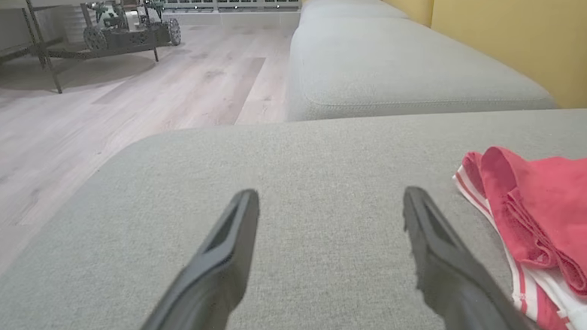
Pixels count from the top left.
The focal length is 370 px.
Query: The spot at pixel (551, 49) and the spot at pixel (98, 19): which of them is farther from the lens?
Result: The spot at pixel (98, 19) is the more distant one.
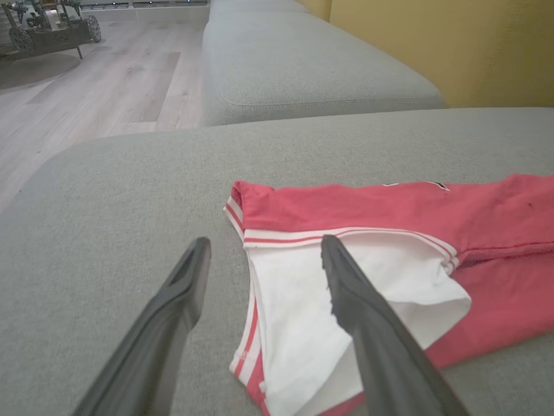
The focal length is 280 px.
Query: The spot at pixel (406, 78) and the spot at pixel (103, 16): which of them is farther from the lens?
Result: The spot at pixel (103, 16) is the more distant one.
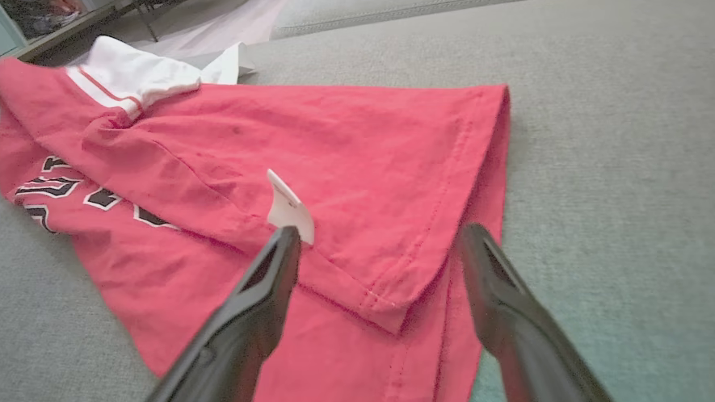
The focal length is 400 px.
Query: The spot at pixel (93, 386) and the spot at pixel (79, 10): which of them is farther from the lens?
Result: The spot at pixel (79, 10) is the more distant one.
